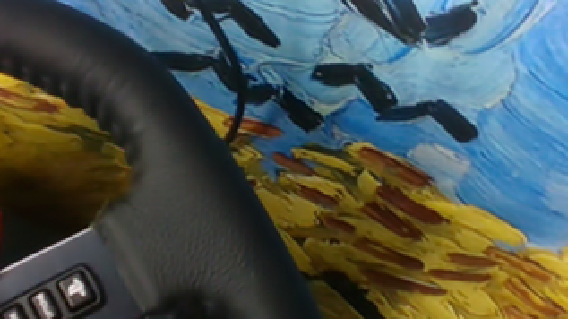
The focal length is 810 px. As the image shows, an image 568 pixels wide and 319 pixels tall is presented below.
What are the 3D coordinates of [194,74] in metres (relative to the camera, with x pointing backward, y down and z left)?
(-0.343, -0.036, 0.038)

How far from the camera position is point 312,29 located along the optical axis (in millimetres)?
329

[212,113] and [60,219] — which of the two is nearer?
[212,113]

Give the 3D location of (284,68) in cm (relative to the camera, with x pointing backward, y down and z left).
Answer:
(-33.7, -3.8, 0.0)

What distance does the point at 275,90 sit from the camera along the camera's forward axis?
342 mm

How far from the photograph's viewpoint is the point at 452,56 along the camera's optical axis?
325mm

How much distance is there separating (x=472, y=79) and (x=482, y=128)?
0.022 meters

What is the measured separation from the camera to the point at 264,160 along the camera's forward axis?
0.355m

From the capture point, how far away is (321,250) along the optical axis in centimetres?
36.9

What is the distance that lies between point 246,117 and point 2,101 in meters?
0.109

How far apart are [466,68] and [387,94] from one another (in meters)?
0.033

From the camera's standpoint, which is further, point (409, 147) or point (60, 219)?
point (60, 219)

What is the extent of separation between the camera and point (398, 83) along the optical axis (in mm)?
332

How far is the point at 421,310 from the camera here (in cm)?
37.4

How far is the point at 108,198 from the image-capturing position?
1.227 ft

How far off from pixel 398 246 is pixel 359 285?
28mm

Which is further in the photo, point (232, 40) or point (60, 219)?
point (60, 219)

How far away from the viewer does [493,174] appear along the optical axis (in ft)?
1.124

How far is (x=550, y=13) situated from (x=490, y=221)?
9.3 cm

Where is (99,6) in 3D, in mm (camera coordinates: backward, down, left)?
(-337, -63, 76)
